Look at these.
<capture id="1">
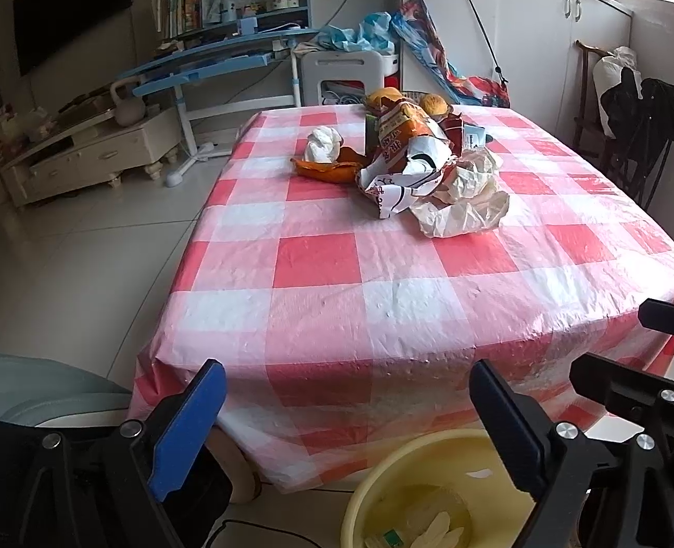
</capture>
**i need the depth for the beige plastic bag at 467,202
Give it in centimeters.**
The picture puts the beige plastic bag at 467,202 at a depth of 21.5 centimetres.

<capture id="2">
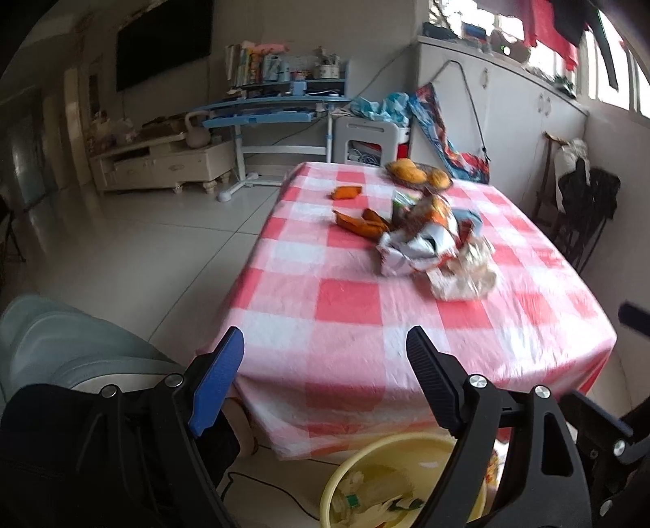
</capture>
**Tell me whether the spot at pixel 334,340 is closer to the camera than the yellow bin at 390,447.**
Yes

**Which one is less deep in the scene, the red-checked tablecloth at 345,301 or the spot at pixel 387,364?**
Between the red-checked tablecloth at 345,301 and the spot at pixel 387,364, the one more in the foreground is the spot at pixel 387,364.

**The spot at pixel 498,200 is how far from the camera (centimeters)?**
As far as I can tell, the spot at pixel 498,200 is 44.5 centimetres from the camera.

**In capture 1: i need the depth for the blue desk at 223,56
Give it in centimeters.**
The distance from the camera to the blue desk at 223,56 is 91.2 centimetres.

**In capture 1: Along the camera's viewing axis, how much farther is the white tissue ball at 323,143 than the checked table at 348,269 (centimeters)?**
Behind the checked table at 348,269, at a greater camera distance, sits the white tissue ball at 323,143, by 11.1 centimetres.

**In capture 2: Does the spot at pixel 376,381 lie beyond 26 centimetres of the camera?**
No

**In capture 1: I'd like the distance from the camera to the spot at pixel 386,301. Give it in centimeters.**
Relative to the camera, the spot at pixel 386,301 sits at a depth of 18.6 centimetres.

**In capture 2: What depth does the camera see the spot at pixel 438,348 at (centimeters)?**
The camera is separated from the spot at pixel 438,348 by 17.7 centimetres.

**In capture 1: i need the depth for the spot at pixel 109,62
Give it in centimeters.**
Relative to the camera, the spot at pixel 109,62 sits at a depth of 120.2 centimetres.

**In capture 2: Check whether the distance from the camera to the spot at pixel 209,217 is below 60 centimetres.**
No

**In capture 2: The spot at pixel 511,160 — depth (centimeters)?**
The camera sees the spot at pixel 511,160 at a depth of 103.7 centimetres.

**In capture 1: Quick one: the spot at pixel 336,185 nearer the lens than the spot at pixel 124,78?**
Yes

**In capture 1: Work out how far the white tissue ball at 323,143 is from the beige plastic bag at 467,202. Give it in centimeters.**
Between the white tissue ball at 323,143 and the beige plastic bag at 467,202, the distance is 17.3 centimetres.

